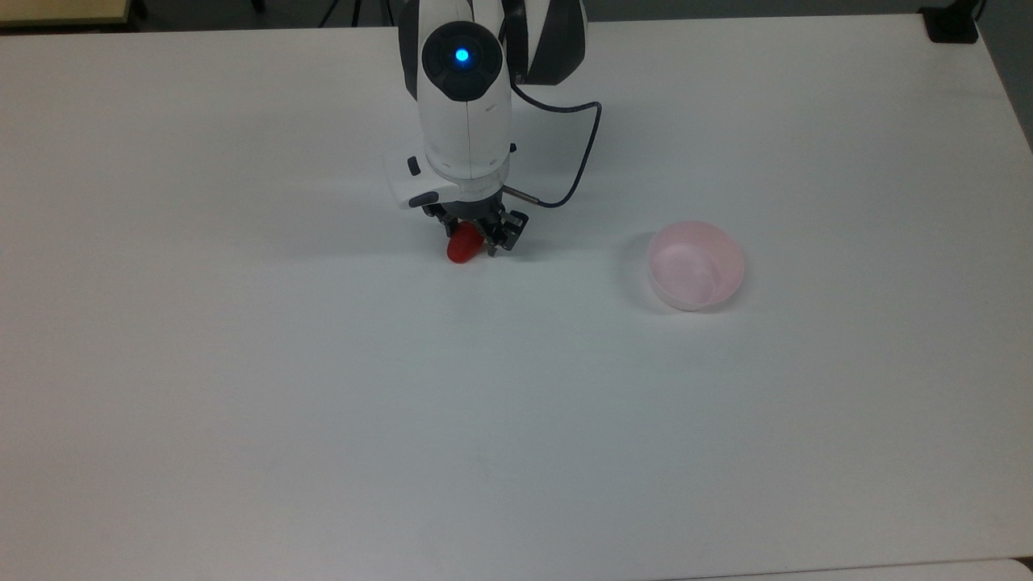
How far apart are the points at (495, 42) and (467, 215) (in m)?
0.225
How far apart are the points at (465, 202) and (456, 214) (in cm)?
3.5
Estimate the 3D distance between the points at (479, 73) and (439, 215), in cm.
31.3
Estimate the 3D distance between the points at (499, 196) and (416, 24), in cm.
20.6
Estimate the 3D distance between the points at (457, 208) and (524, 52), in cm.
18.7
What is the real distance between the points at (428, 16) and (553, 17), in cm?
11.5
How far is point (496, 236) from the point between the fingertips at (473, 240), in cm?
6.1
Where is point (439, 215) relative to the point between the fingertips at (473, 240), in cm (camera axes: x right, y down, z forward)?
-4.0, -2.9, -4.0
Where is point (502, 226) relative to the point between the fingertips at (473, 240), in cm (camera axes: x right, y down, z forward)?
3.9, -1.3, -5.2
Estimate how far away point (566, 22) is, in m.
0.673
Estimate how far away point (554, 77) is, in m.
0.709
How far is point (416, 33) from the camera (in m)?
0.666
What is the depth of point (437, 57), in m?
0.607
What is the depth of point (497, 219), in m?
0.832
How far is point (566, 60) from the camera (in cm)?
69.1
